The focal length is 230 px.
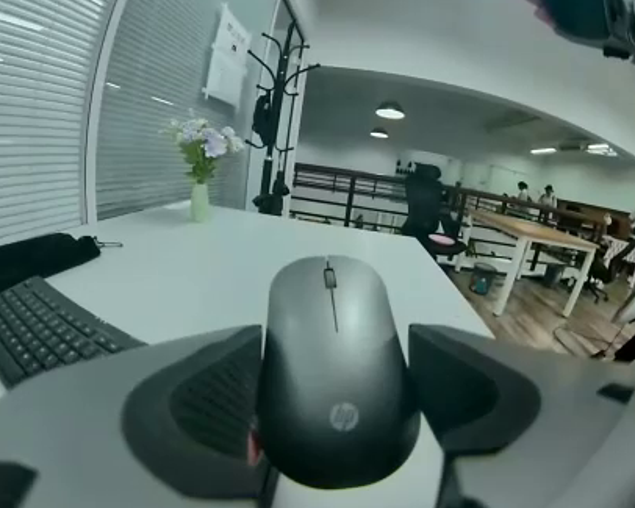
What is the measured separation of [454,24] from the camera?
5.104 feet

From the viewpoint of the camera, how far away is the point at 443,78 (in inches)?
74.18

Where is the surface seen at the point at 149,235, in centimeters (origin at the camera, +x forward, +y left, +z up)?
(55.0, 44.0, 3.6)

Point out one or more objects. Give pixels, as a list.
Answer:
- mouse (335, 363)

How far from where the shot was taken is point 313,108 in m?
3.980

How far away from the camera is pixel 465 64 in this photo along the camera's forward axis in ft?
5.761

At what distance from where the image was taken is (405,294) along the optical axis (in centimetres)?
44.7

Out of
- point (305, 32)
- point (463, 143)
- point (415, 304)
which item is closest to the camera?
point (415, 304)

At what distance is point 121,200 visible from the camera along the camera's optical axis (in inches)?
26.42

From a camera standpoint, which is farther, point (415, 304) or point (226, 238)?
point (226, 238)

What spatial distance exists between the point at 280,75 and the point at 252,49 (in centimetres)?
36.4

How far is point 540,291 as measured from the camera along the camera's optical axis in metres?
2.097

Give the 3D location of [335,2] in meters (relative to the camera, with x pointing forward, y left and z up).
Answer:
(1.696, -0.152, 2.751)

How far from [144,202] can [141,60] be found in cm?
51.0

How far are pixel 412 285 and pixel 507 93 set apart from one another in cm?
295.8

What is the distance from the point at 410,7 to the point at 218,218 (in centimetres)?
295.5

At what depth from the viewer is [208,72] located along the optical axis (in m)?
0.836
